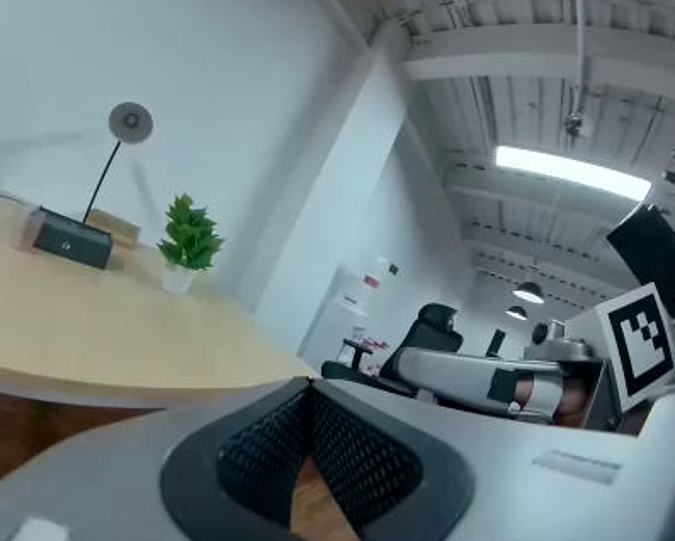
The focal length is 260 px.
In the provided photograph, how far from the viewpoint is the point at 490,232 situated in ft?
14.59

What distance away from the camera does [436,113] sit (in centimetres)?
240.3

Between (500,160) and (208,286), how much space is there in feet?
7.32

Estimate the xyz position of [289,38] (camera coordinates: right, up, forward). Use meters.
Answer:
(-0.235, 1.342, 1.146)

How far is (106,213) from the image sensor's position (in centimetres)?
80.5

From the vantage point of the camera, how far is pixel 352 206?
167.4 centimetres

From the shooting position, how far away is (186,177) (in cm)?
105.1

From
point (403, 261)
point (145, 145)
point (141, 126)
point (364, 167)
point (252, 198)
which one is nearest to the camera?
point (141, 126)

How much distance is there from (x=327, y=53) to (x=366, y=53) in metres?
0.32

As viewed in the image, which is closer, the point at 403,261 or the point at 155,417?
the point at 155,417

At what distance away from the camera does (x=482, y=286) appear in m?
5.11

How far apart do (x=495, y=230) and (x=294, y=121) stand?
4.36 metres

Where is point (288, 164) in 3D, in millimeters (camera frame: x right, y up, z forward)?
(-291, 651, 1467)

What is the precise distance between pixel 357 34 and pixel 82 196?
74.47 inches

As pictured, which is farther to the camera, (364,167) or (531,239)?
(531,239)

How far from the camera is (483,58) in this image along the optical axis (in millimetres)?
1242

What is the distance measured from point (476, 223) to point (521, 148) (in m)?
3.17

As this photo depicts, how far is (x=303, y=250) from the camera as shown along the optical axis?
147.2 centimetres

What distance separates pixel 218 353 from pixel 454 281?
5.20 m

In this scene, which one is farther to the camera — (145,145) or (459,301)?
(459,301)

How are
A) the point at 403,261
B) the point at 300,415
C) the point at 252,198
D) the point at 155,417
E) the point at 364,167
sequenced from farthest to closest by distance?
1. the point at 403,261
2. the point at 364,167
3. the point at 252,198
4. the point at 300,415
5. the point at 155,417

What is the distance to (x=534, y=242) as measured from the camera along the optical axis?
3980mm

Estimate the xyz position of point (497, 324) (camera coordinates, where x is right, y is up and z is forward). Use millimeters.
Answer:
(3162, -1060, 4711)
